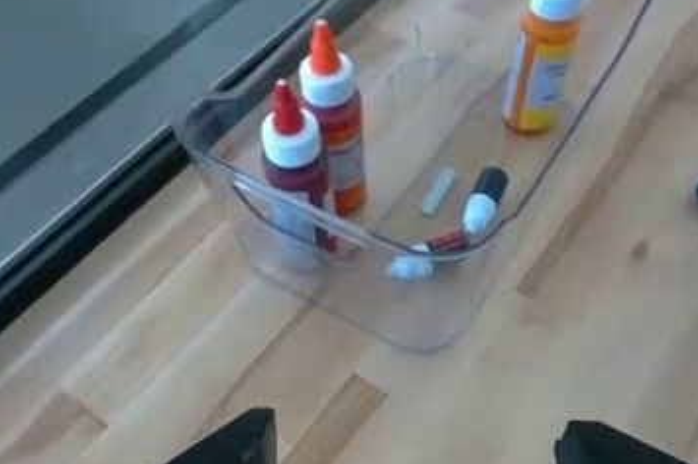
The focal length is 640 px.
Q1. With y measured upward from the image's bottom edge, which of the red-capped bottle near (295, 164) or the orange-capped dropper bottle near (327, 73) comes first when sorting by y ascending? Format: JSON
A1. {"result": "the red-capped bottle"}

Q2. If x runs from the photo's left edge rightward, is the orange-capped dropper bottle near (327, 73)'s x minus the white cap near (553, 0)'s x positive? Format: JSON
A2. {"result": "no"}

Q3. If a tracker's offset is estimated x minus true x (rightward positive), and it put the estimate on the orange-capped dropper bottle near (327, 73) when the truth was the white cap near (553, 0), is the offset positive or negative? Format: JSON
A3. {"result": "negative"}

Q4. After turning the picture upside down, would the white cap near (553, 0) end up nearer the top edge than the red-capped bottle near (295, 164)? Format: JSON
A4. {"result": "no"}

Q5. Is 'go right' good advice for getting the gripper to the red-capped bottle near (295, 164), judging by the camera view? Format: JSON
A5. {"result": "no"}

